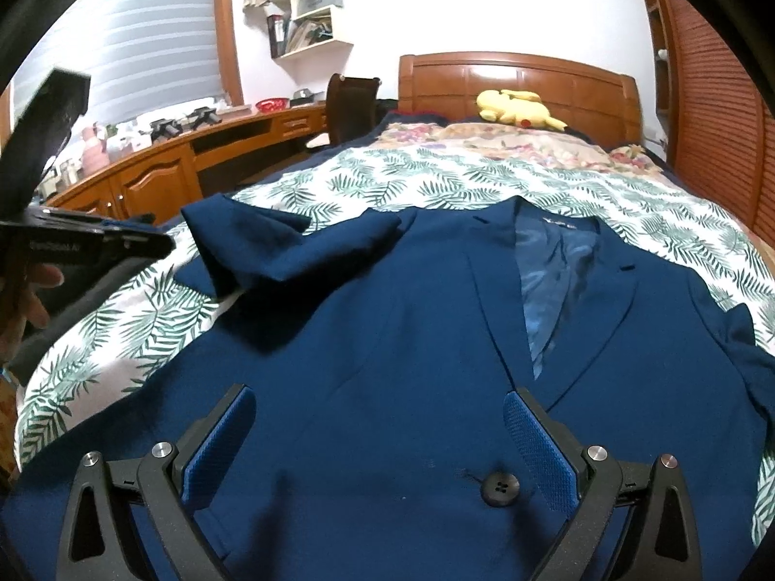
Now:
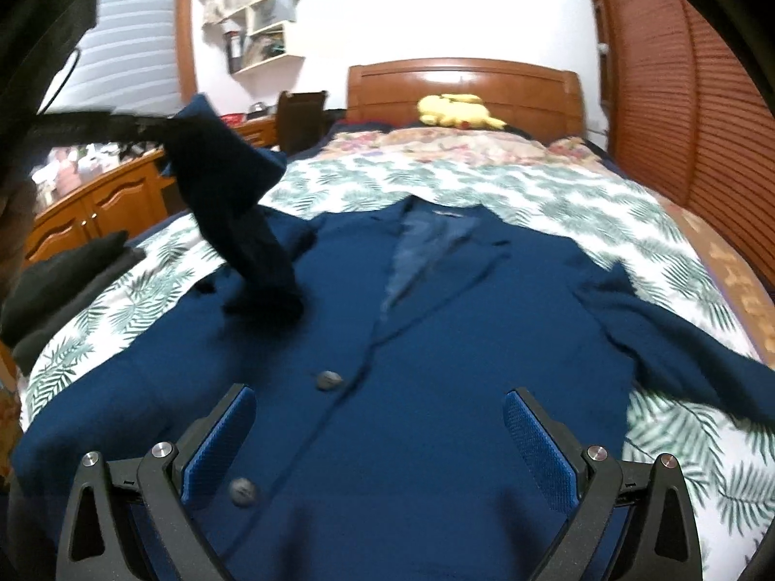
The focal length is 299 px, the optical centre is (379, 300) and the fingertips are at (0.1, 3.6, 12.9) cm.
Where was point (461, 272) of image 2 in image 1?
[610, 305]
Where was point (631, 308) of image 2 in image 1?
[765, 364]
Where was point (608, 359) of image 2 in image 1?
[749, 420]
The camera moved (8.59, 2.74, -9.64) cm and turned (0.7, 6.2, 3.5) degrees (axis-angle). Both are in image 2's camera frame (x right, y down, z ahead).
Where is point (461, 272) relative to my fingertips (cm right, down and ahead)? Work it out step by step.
Match in image 1: (610, 305)
Lens distortion: too large to triangulate
Estimated depth ~ 32.6 cm
Right of the camera ~ 9.2 cm
Down from the camera ~ -3.1 cm
From the fingertips = (right, down, depth) - fingertips = (9.2, -3.1, 32.6) - (0.1, 3.6, 12.9) = (9.1, -6.7, 19.7) cm
Between the fingers? no
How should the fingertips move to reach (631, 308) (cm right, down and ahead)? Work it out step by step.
Match in image 1: (765, 364)
Lens distortion: too large to triangulate
Estimated depth ~ 20.0 cm
Right of the camera ~ 23.1 cm
Down from the camera ~ 0.8 cm
From the fingertips = (right, down, depth) - fingertips = (23.1, 0.8, 20.0) - (0.1, 3.6, 12.9) = (23.0, -2.8, 7.1) cm
Between the fingers? no
